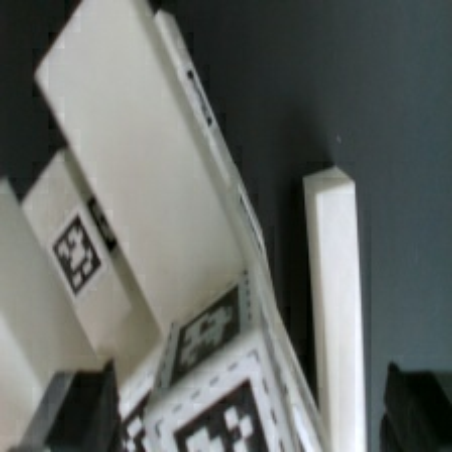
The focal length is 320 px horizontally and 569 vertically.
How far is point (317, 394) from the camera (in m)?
0.214
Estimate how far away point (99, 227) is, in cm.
17.9
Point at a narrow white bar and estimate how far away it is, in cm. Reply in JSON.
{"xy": [329, 198], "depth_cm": 16.8}
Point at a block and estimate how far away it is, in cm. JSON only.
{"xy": [218, 386], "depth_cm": 7.3}
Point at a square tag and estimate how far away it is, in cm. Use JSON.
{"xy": [235, 422], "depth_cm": 7.4}
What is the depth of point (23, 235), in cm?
12.8
